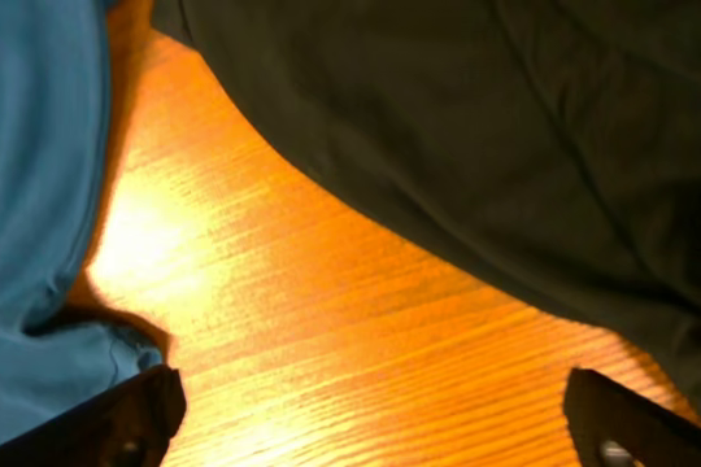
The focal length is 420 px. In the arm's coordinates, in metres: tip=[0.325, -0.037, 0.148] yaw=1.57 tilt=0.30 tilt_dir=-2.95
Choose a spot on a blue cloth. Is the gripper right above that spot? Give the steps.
Blue cloth: at (35, 60)
Spot straight below the gripper: (390, 255)
Gap right in the picture ≈ -0.215 m
Gap up in the picture ≈ 0.115 m
Picture right, in the arm's axes = (cos(yaw), sin(yaw)) = (cos(1.57), sin(1.57)) = (0.001, 1.000)
Picture up, in the arm's axes = (-sin(yaw), cos(yaw)) = (-1.000, 0.001)
Move = gap right × picture right + gap up × picture up = -0.215 × (0.001, 1.000) + 0.115 × (-1.000, 0.001) = (-0.115, -0.215) m
Goal = tip + move = (0.325, -0.037) + (-0.115, -0.215) = (0.210, -0.252) m
Distance to move = √((-0.115)² + (-0.215)²) = 0.244 m
Lined up (within 0.02 m)? 0.244 ≥ 0.02, so no
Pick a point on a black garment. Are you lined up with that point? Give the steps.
Black garment: at (554, 134)
Spot straight below the gripper: (390, 255)
Gap right in the picture ≈ 0.091 m
Gap up in the picture ≈ 0.071 m
Picture right, in the arm's axes = (cos(yaw), sin(yaw)) = (cos(1.57), sin(1.57)) = (0.001, 1.000)
Picture up, in the arm's axes = (-sin(yaw), cos(yaw)) = (-1.000, 0.001)
Move = gap right × picture right + gap up × picture up = 0.091 × (0.001, 1.000) + 0.071 × (-1.000, 0.001) = (-0.071, 0.091) m
Goal = tip + move = (0.325, -0.037) + (-0.071, 0.091) = (0.254, 0.054) m
Distance to move = √((-0.071)² + 0.091²) = 0.115 m
Lined up (within 0.02 m)? 0.115 ≥ 0.02, so no
